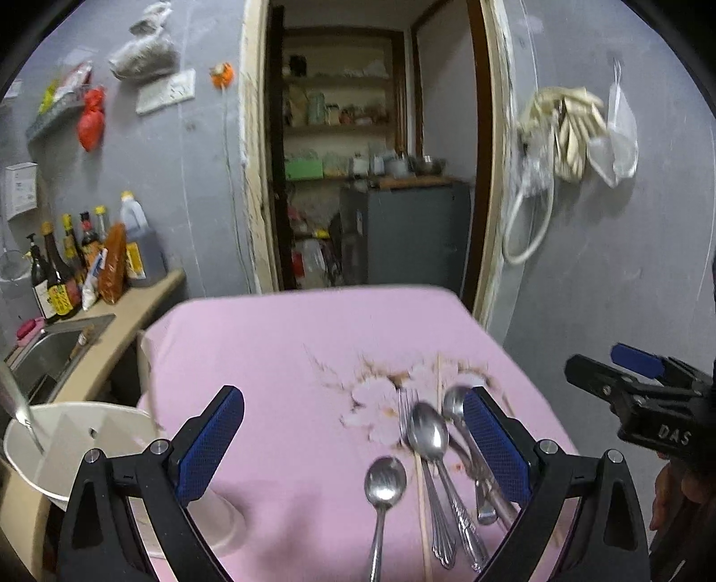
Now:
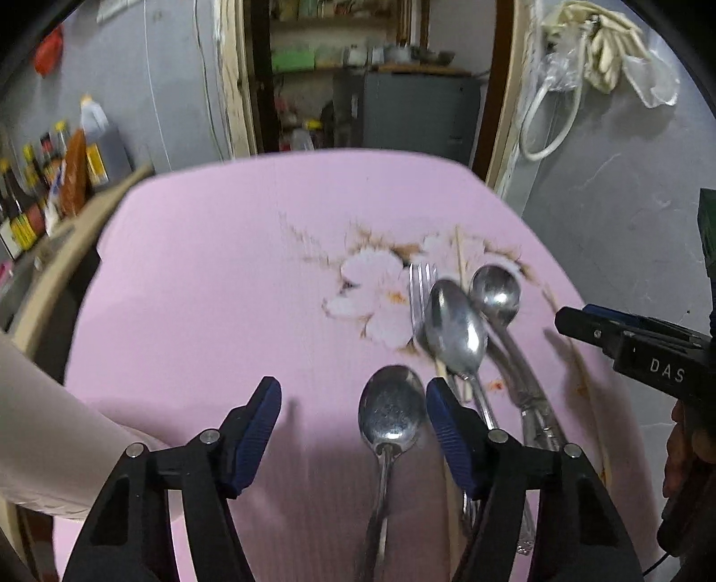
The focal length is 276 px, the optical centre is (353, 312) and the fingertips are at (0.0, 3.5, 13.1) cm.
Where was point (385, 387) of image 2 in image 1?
[381, 468]
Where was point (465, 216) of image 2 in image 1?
[446, 342]
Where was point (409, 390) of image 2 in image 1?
[396, 471]
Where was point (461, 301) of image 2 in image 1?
[430, 414]
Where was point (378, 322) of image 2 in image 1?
[377, 429]
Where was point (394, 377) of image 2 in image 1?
[386, 462]
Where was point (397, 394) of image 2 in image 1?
[389, 472]
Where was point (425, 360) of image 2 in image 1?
[407, 453]
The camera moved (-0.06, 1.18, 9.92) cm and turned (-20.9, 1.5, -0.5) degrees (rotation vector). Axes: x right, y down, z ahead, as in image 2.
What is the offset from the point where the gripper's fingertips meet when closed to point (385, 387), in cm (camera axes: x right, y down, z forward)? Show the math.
Match in image 1: (381, 468)
Lens distortion: too large to triangulate
Depth ≈ 12.9 cm
Right of the camera ≈ 1.5 cm
Down from the camera ≈ 3.7 cm
From the fingertips = (right, down, depth) − fingertips = (1.5, 3.7, 12.9) − (0.0, 3.5, 13.1) = (1.5, 0.2, -0.2) cm
Between the fingers? yes
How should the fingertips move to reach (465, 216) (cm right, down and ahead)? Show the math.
Match in image 1: (446, 342)
Lens distortion: too large to triangulate
Depth ≈ 27.0 cm
Right of the camera ≈ 12.1 cm
Down from the camera ≈ -10.4 cm
From the fingertips = (right, down, depth) − fingertips = (12.1, -10.4, 27.0) − (0.0, 3.5, 13.1) = (12.1, -13.9, 13.9) cm
Between the fingers? no
